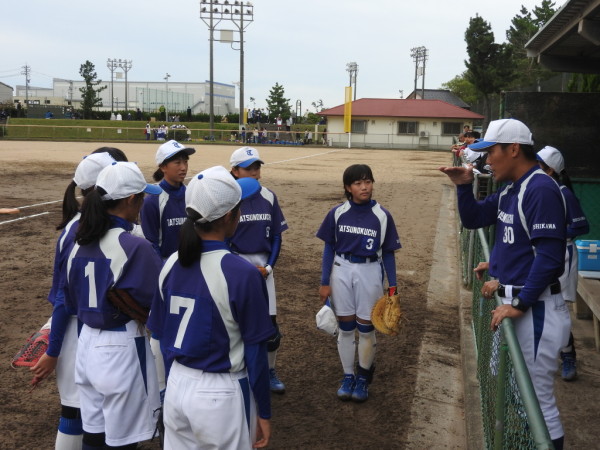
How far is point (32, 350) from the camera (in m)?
3.385
